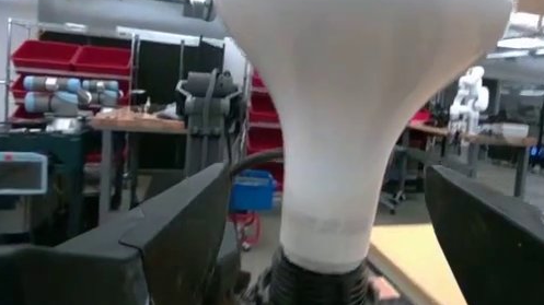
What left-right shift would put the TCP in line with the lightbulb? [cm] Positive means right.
0.9
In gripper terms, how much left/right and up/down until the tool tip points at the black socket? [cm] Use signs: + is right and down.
-0.3, 3.5
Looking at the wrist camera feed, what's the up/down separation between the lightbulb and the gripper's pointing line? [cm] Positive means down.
-2.4
